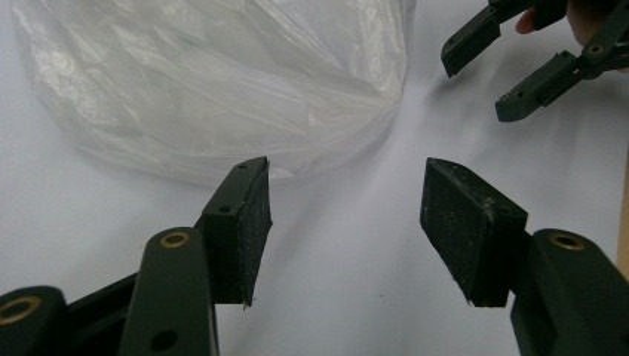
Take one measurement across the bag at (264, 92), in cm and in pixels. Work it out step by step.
Actual size ≈ 20.7 cm
Endpoints: (36, 92), (401, 92)
Size in pixels = 401 - 36 = 365 px
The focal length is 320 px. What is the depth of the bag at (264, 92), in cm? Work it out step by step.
Depth = focal length × actual size / size in pixels = 320 × 20.7 / 365 = 18.1 cm
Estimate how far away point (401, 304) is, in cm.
15.3
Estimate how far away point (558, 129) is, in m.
0.23
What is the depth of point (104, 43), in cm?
17.9
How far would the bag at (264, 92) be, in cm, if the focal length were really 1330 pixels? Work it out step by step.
Depth = focal length × actual size / size in pixels = 1330 × 20.7 / 365 = 75.4 cm
